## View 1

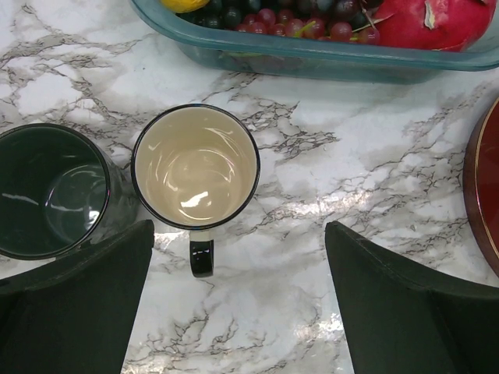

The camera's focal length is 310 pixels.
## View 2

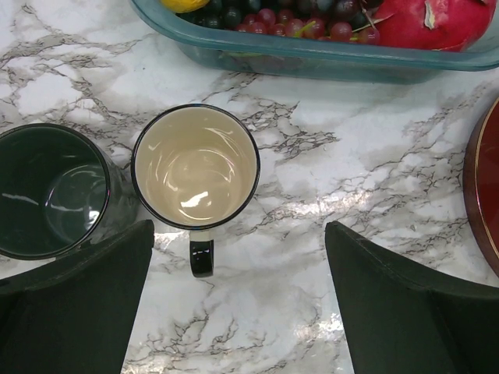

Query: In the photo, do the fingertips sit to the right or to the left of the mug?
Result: Right.
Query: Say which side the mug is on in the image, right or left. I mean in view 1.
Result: Left.
